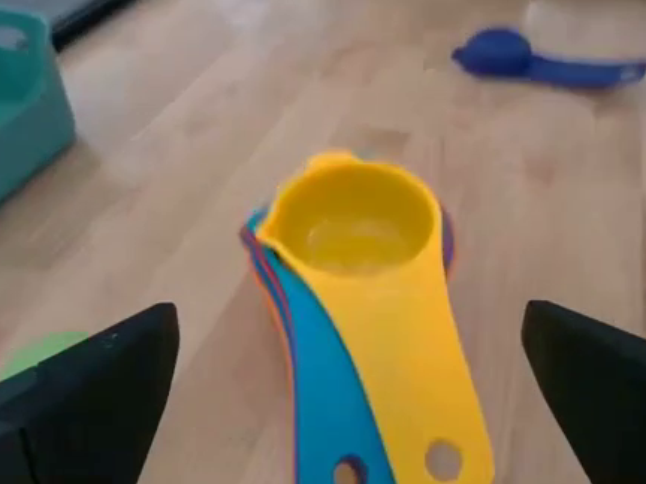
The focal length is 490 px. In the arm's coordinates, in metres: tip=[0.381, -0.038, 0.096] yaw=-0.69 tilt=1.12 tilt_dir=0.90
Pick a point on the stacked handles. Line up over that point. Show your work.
Stacked handles: at (386, 420)
Spot straight below the gripper: (349, 426)
Offset right in the image ≈ 0.011 m
Offset up in the image ≈ 0.000 m
Image right, in the arm's axes = (cos(yaw), sin(yaw)) = (cos(-0.69), sin(-0.69)) = (0.771, -0.637)
Image up, in the arm's axes = (-sin(yaw), cos(yaw)) = (0.637, 0.771)
Move = offset right × image right + offset up × image up = 0.011 × (0.771, -0.637) + 0.000 × (0.637, 0.771) = (0.008, -0.007) m
Goal = tip + move = (0.381, -0.038) + (0.008, -0.007) = (0.389, -0.045) m
Length of the move = √(0.008² + (-0.007)²) = 0.011 m
Lined up already (within 0.02 m)? 0.011 < 0.02, so yes
